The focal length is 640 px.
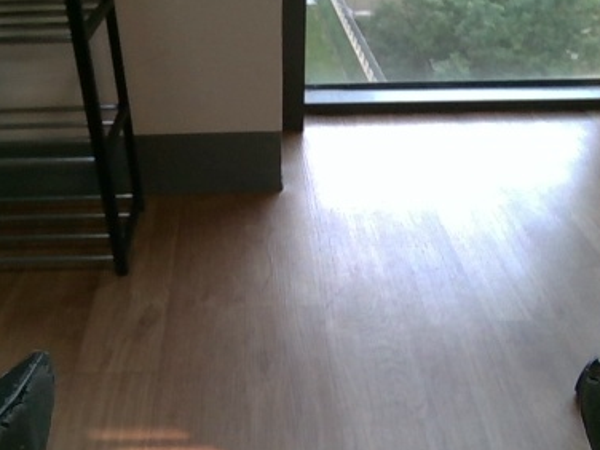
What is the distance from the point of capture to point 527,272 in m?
0.967

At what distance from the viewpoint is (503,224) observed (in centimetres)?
107.9

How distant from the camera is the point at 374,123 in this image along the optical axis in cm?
143.6

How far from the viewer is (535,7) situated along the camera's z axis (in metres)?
1.492

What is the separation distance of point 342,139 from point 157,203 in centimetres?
44.5

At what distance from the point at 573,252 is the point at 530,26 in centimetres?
72.5

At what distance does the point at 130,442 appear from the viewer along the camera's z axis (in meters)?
0.685

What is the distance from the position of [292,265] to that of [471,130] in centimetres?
63.5

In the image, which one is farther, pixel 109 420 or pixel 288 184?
pixel 288 184

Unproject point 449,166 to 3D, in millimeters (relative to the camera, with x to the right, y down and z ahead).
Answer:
(289, -113, 1254)

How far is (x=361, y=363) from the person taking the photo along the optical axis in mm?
797

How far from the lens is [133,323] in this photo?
84.4cm

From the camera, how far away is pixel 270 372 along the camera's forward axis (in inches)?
30.64

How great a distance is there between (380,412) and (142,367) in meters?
0.293

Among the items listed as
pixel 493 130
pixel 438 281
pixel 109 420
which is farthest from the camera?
pixel 493 130

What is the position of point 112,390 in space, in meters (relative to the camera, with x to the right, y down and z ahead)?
(-0.224, 0.198, 0.746)

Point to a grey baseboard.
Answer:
[211,161]

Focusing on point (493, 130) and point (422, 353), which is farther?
point (493, 130)
